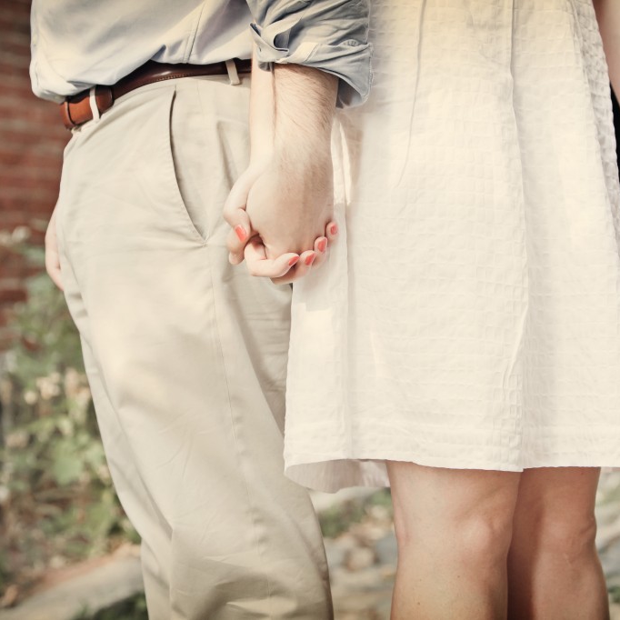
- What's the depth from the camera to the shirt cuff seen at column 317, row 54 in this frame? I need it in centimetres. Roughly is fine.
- 134 centimetres
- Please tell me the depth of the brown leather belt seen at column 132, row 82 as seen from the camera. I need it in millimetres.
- 1552 millimetres
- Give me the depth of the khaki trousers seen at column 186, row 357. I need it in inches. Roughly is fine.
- 59 inches
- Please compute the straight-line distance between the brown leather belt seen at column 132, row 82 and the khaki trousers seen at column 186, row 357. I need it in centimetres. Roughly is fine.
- 37 centimetres
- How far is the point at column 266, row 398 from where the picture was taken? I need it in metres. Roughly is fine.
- 1.56 metres
